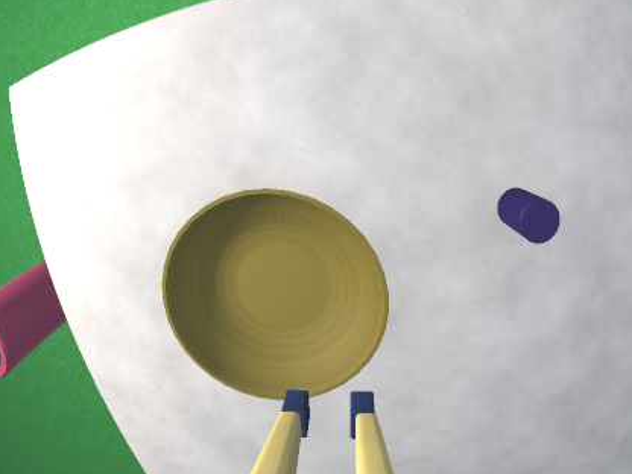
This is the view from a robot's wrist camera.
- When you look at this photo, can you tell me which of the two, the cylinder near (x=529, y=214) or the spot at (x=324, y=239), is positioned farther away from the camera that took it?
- For the cylinder near (x=529, y=214) versus the spot at (x=324, y=239), the deeper object is the spot at (x=324, y=239).
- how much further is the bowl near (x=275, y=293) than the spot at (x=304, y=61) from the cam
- Relative to the camera, the bowl near (x=275, y=293) is deeper than the spot at (x=304, y=61) by 4.5cm.
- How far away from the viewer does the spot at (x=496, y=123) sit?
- The spot at (x=496, y=123) has a depth from the camera of 25.3cm.
